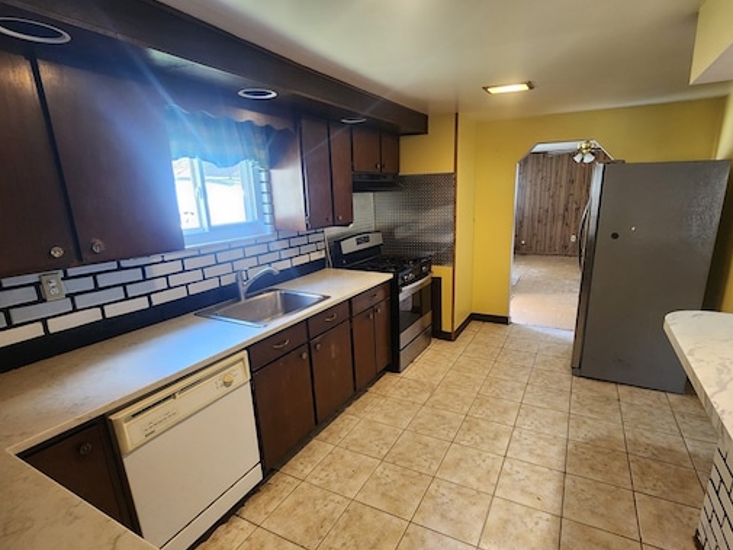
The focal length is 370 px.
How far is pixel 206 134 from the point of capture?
7.00 feet

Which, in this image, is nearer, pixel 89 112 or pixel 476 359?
pixel 89 112

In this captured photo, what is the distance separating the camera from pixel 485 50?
1.87 metres

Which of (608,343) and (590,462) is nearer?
(590,462)

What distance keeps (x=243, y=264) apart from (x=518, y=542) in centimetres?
214

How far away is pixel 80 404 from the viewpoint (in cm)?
130

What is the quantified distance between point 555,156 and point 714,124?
471 cm

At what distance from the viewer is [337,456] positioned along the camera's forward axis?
2181mm

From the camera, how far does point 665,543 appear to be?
145cm

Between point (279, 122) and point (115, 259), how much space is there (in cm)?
128

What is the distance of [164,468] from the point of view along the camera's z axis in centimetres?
148

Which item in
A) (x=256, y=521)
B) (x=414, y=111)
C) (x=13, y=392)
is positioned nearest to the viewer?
(x=13, y=392)

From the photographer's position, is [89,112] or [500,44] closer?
[89,112]

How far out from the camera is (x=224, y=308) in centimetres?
224

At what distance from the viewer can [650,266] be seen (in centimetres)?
250

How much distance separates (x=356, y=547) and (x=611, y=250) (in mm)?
2557

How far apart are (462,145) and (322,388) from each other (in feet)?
8.34

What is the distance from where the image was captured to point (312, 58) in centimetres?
199

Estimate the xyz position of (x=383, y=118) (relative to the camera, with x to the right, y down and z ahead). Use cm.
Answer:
(15, -114, 280)

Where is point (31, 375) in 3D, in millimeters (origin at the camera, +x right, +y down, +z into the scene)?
(-1254, 388, 1508)

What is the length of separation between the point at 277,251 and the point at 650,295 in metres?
2.73

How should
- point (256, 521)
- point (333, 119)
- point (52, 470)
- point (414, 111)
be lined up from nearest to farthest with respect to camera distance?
point (52, 470)
point (256, 521)
point (333, 119)
point (414, 111)

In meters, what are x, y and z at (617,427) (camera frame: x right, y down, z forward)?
(1.67, 1.01, 2.23)
